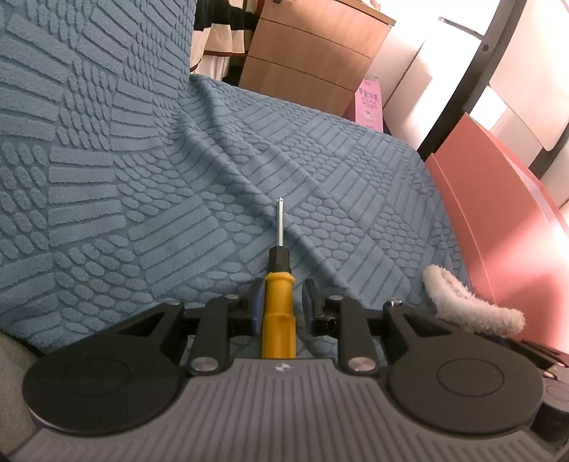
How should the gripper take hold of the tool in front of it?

Close the jaws gently around its handle rather than its thin metal shaft, and keep the tip pointing away from people.

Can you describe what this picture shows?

A black gripper is positioned around a yellow and black screwdriver lying on a grey-blue quilted cover, with a large pink object on the right and wooden drawers in the background.

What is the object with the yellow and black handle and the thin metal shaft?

It looks like a screwdriver.

Determine the additional camera distance of the point at (407, 92) over the point at (387, 328). Tell me briefly.

Something like 1019 mm.

What's the depth to the spot located at (469, 306)? Tell me briefly.

Somewhere near 148 mm.

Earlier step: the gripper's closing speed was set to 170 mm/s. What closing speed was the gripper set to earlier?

It was set to 170 mm/s.

